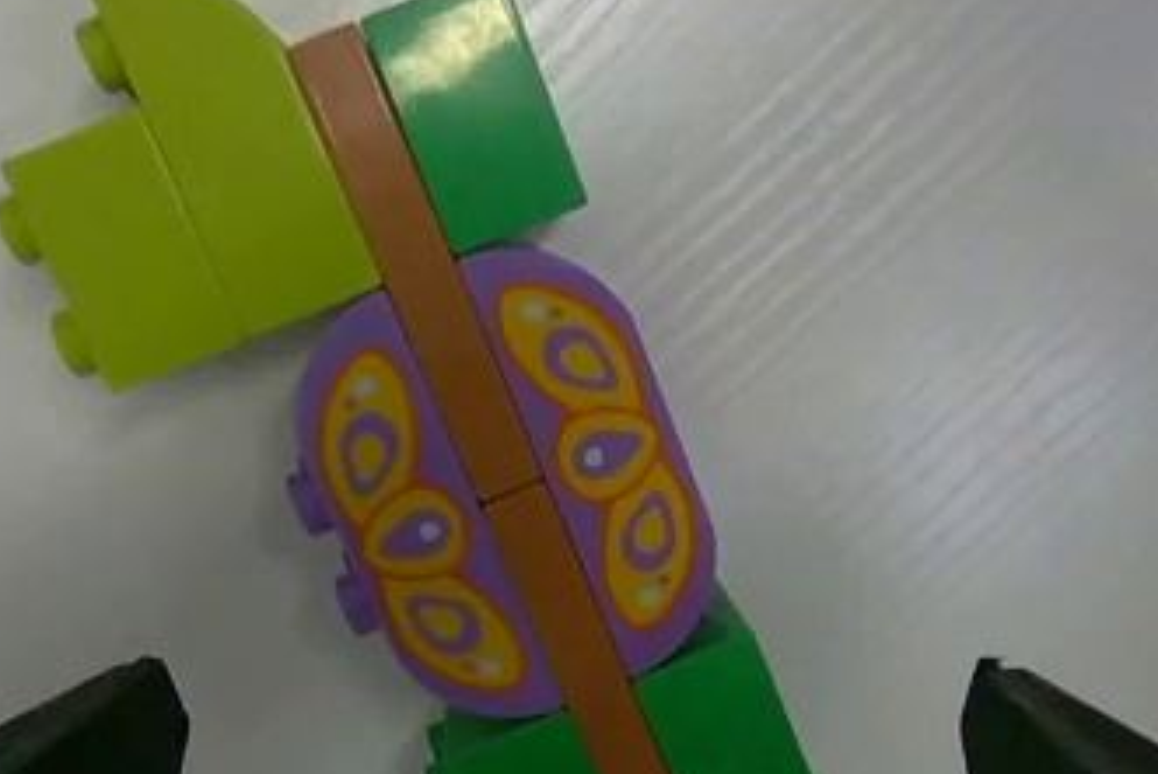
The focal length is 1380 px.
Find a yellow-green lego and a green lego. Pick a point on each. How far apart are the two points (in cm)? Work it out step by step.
Yellow-green lego: pixel (92, 204), depth ≈ 17.2 cm
Green lego: pixel (456, 61), depth ≈ 17.4 cm
Offset across the image ≈ 4.9 cm
Depth offset = 17.4 - 17.2 = 0.2 cm
Straight-line distance = sqrt(offset across the image^2 + depth offset^2) = sqrt(4.9^2 + 0.2^2) = 4.9 cm
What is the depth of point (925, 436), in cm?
22.3
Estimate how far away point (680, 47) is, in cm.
20.5
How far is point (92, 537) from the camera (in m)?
0.21
